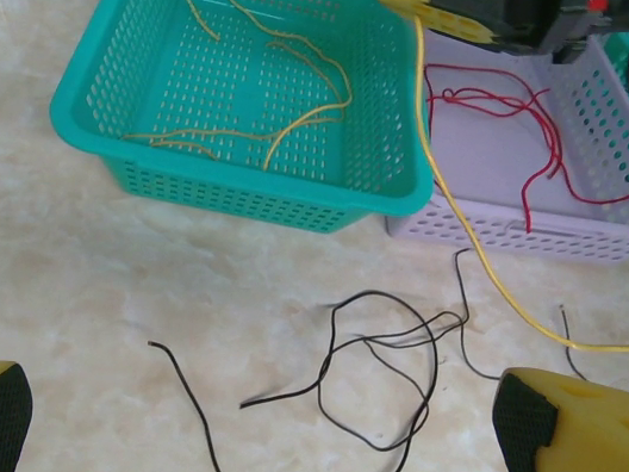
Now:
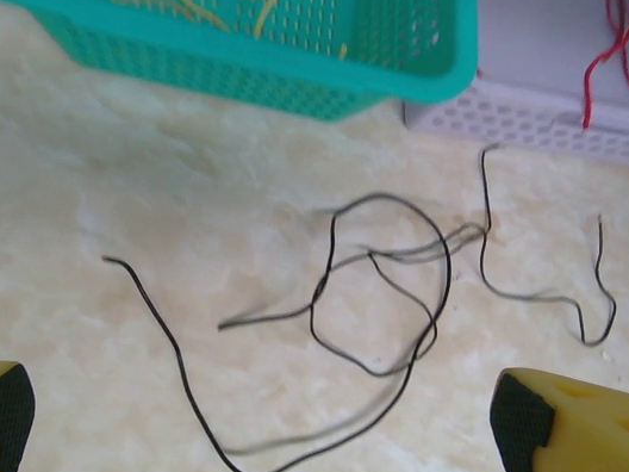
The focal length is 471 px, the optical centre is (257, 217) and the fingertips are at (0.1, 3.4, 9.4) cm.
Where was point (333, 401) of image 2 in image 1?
out of view
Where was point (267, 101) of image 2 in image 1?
[275, 218]
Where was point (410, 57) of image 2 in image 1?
[384, 181]
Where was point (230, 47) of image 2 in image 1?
[248, 179]
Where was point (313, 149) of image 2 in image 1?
[314, 255]
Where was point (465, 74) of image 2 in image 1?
[424, 193]
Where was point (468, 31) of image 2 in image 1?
[424, 162]
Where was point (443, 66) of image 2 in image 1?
[408, 187]
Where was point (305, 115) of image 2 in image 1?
[305, 227]
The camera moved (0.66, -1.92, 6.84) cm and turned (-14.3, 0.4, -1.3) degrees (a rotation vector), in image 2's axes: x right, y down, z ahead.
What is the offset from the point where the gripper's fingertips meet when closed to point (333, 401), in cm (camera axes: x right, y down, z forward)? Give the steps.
In image 1: out of view, so can't triangulate
Depth ~ 28.3 cm
Right of the camera = (x - centre x) * depth / focal length = (333 - 257) * 28.3 / 471 = 4.6 cm
Down from the camera = (y - centre y) * depth / focal length = (401 - 217) * 28.3 / 471 = 11.1 cm
From the fingertips = (right, down, depth) - fingertips = (4.6, 11.1, 28.3) - (0.1, 3.4, 9.4) = (4.5, 7.7, 18.9) cm
Between the fingers? no
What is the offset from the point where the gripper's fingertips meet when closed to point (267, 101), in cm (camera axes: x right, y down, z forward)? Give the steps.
In image 1: (275, 218)
Lens distortion: small
Without the rotation = (275, 218) rotated by (14.3, -0.4, 1.3) degrees = (274, 98)
Disparity in x = 274 - 267 = 7 px, too small to triangulate
Depth ~ 30.8 cm
Right of the camera = (x - centre x) * depth / focal length = (267 - 257) * 30.8 / 471 = 0.7 cm
Down from the camera = (y - centre y) * depth / focal length = (101 - 217) * 30.8 / 471 = -7.6 cm
From the fingertips = (right, down, depth) - fingertips = (0.7, -7.6, 30.8) - (0.1, 3.4, 9.4) = (0.6, -11.0, 21.4) cm
Between the fingers? no
